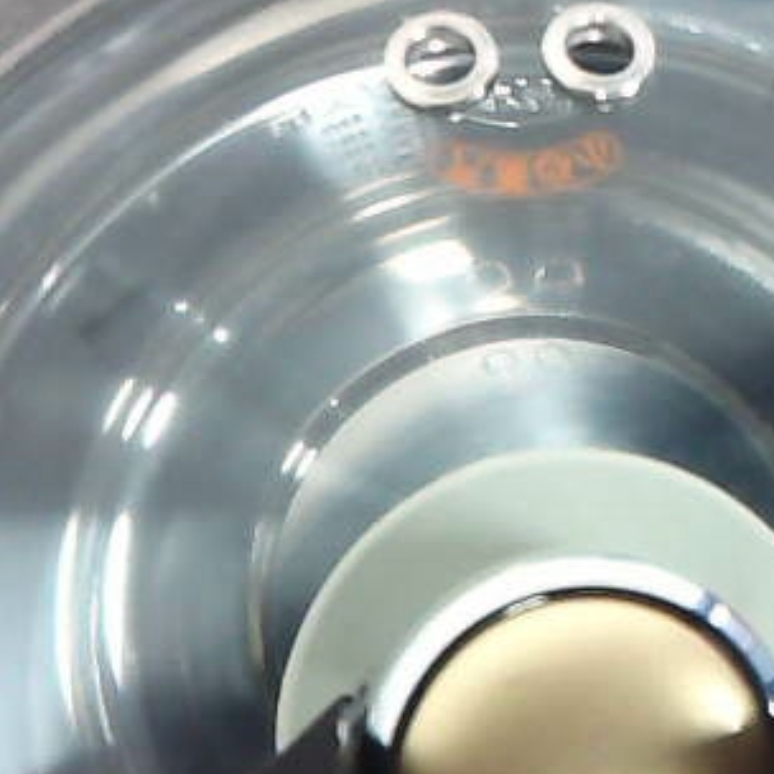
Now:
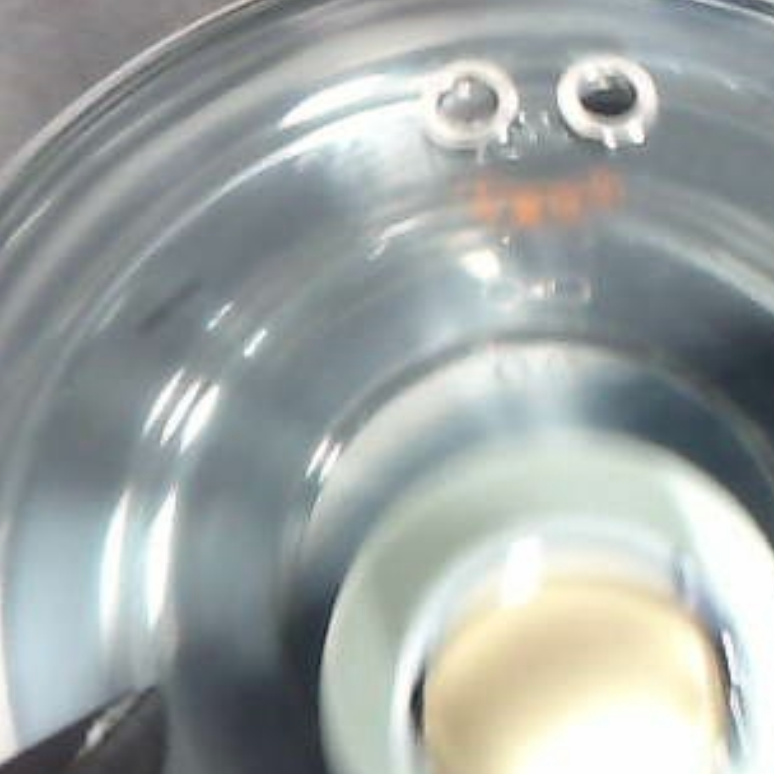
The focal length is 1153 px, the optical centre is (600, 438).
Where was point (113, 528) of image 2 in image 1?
[61, 552]
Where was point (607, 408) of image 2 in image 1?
[607, 405]
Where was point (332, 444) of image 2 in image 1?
[305, 449]
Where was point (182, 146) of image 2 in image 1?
[123, 114]
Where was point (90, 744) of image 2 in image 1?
on the gripper
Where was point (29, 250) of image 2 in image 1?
out of view
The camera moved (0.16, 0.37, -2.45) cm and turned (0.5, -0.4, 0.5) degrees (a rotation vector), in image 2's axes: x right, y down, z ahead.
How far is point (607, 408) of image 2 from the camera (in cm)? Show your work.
Same point in image 1: (607, 405)
Lens distortion: small
With the camera's turn undone = (607, 405) rotated by (-0.5, 0.4, -0.5) degrees = (615, 415)
Disparity in x = 615 − 607 = 8 px, too small to triangulate
Estimated depth ≈ 30.7 cm
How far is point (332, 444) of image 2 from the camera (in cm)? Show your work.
Same point in image 1: (305, 449)
Lens distortion: small
With the camera's turn undone = (305, 449) rotated by (-0.5, 0.4, -0.5) degrees = (314, 462)
Disparity in x = 314 − 332 = -18 px
Pixels from centre = 314 − 600 = -286 px
Depth = (focal length × move right − pixels from centre × move ahead) / disparity = (1153 × 0.16 − (-286) × (-2.45)) / (-18) = (184.48 − 700.7) / (-18) = -516.22 / (-18) = 28.7 cm
